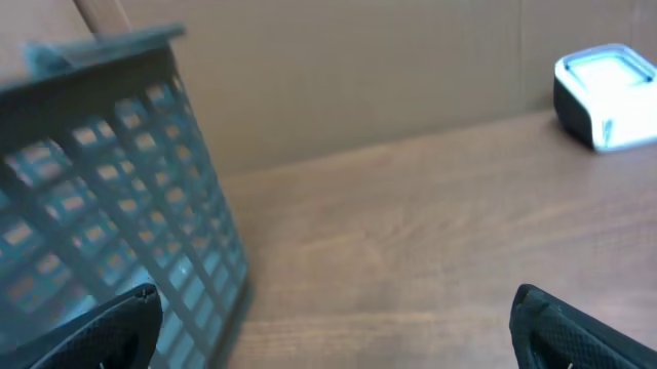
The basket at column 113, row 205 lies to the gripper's left.
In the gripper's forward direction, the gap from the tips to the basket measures 0.10 m.
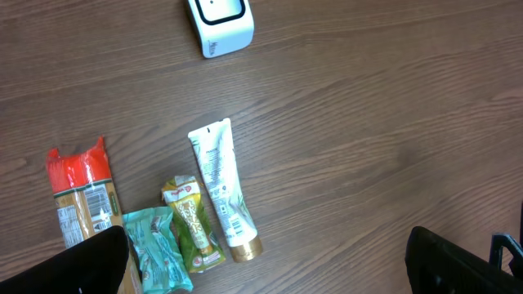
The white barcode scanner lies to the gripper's left.
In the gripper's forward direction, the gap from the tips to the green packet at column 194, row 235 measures 0.20 m.
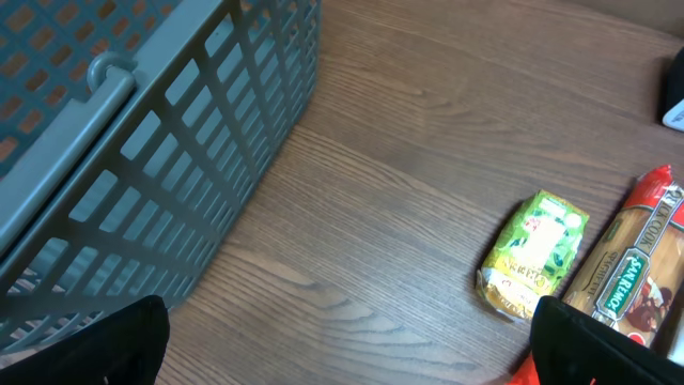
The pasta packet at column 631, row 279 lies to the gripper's right.
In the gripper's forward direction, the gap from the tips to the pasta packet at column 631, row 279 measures 0.19 m.
